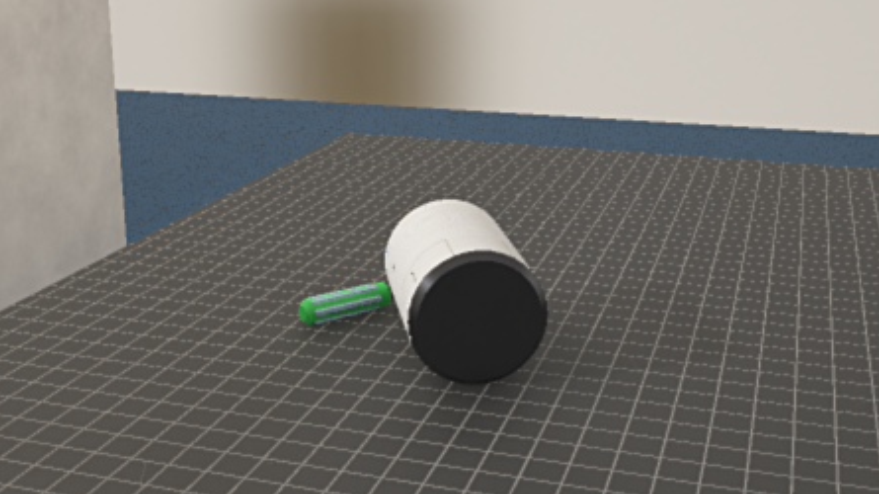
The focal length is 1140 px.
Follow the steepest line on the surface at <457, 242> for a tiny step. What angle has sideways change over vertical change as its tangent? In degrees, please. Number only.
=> 78
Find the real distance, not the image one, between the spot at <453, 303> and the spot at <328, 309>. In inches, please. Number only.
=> 4.8
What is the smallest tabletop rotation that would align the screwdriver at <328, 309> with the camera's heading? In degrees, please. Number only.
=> 54
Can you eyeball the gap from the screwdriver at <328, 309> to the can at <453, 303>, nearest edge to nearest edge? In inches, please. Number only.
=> 0.6
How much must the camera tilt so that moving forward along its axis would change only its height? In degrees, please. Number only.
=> 73
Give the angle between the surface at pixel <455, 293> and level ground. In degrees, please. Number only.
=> 90
